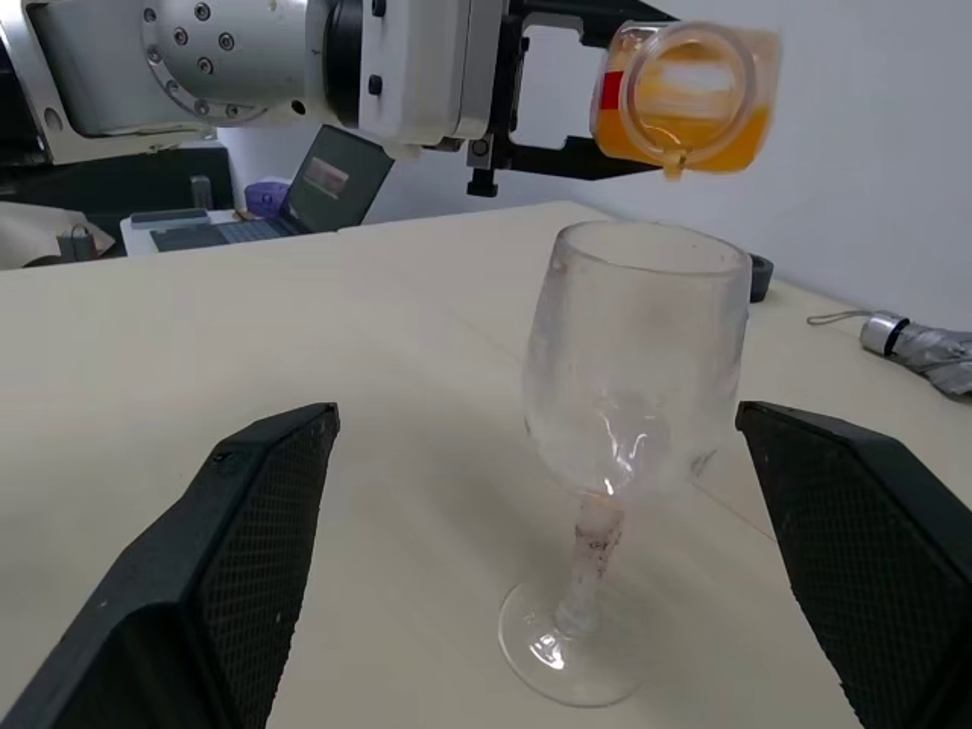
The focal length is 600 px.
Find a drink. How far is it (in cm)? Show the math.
Location: (679, 126)
Edges: (596, 88), (772, 112)
Size in pixels = sqrt((772 - 596)**2 + (112 - 88)**2) = 178 px
True size ~ 5.3 cm
Distance from the camera = focal length * true size / size in pixels = 600 * 5.3 / 178 = 17.9 cm
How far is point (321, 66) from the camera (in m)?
0.208
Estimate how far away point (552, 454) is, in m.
0.188
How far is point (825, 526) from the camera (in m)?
0.079
